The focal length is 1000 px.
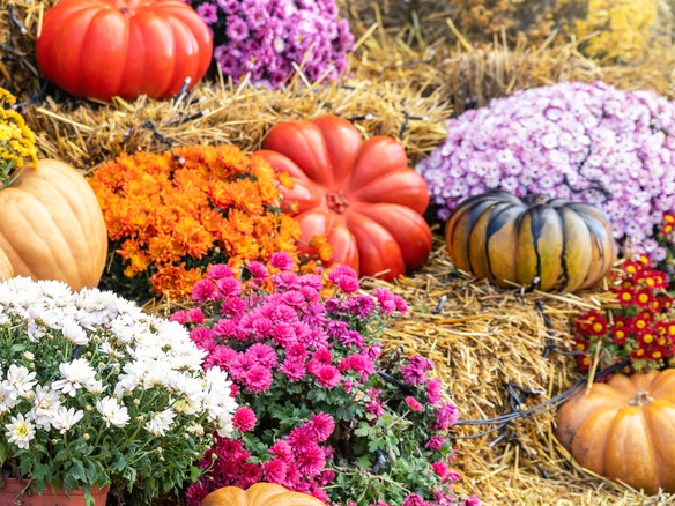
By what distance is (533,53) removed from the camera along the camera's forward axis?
17.3 ft

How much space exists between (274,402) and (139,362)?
57 cm

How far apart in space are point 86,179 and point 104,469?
5.67 ft

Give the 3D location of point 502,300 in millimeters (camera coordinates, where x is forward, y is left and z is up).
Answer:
(3653, -597, -174)

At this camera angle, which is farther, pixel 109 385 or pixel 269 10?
pixel 269 10

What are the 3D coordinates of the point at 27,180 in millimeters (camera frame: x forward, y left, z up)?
(3022, 940, 219)

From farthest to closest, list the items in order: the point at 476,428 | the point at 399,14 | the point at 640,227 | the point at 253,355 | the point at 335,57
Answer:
1. the point at 399,14
2. the point at 335,57
3. the point at 640,227
4. the point at 476,428
5. the point at 253,355

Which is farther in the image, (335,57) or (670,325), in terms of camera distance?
(335,57)

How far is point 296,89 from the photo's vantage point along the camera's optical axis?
14.2ft

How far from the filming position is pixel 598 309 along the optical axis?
367cm

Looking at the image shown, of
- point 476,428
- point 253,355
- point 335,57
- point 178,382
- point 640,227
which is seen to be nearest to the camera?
point 178,382

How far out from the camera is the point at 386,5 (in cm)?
606

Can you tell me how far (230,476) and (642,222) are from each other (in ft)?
7.95

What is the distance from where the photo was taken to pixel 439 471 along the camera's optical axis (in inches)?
104

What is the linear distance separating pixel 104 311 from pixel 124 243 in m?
1.14

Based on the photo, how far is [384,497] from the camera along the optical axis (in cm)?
249

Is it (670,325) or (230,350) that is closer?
(230,350)

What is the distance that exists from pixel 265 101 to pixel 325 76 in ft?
2.22

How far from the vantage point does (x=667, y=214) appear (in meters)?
4.13

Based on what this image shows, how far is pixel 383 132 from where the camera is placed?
4361 millimetres

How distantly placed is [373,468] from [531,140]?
209 cm

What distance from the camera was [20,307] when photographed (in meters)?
2.03

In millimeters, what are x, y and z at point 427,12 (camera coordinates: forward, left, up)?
(5987, -532, 1433)
